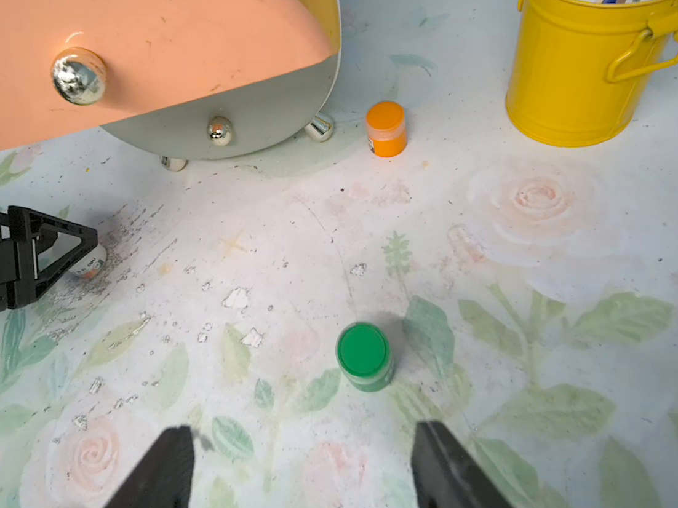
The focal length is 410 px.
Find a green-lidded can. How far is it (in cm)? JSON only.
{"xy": [361, 350], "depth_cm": 25.6}
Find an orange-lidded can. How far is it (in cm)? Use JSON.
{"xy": [386, 115], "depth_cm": 35.4}
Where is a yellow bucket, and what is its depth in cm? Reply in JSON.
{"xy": [590, 48], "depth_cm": 26.4}
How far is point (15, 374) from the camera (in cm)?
35.7
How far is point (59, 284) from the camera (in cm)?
39.8
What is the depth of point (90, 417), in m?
0.318
